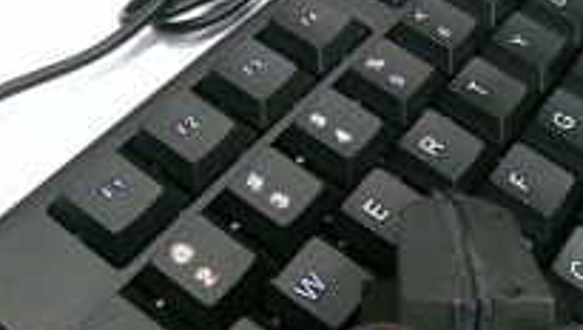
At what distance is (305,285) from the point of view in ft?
0.352

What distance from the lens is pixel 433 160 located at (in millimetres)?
121

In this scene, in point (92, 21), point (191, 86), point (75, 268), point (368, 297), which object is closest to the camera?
point (368, 297)

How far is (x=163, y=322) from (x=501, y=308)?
5.9 centimetres

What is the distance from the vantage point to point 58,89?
162 millimetres

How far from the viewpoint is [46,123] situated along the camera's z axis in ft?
0.514

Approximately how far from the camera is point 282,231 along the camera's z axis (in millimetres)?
114

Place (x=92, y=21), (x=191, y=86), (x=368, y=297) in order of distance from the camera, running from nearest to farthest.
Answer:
(x=368, y=297)
(x=191, y=86)
(x=92, y=21)

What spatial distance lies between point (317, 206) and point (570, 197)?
5.1 cm

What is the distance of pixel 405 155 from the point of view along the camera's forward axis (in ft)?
0.403

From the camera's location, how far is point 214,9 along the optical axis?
16.5cm

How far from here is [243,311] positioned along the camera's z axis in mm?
109

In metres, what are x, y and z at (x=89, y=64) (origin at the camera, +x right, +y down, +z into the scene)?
(-0.046, -0.023, 0.156)

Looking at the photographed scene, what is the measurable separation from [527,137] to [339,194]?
0.142ft

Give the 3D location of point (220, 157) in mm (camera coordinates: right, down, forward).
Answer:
(-13, -1, 125)

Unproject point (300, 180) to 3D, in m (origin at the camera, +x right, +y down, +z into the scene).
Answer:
(0.002, 0.003, 0.119)

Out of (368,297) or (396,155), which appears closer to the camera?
(368,297)

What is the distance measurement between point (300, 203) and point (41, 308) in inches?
1.86

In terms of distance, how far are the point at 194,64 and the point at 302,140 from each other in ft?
0.105

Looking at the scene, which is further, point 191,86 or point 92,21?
point 92,21

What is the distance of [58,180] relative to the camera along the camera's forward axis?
0.408 ft

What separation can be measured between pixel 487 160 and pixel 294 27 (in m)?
0.052

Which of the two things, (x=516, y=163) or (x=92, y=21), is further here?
(x=92, y=21)
